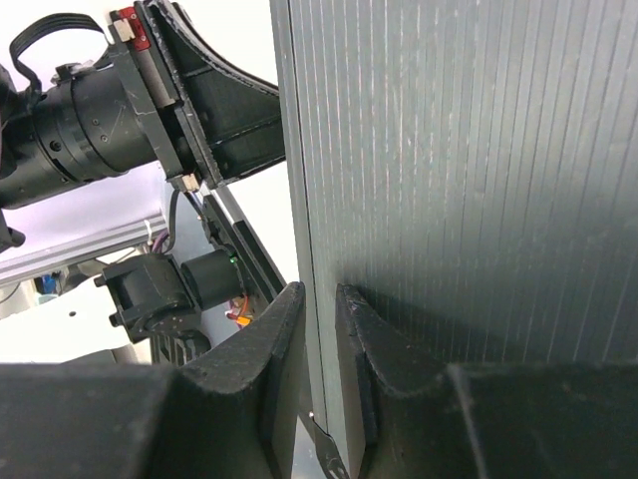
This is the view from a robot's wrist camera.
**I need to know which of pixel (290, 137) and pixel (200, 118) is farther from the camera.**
pixel (200, 118)

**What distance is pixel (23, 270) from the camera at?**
692 mm

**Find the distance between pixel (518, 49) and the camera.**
60 mm

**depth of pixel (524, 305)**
76 mm

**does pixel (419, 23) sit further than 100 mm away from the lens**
no

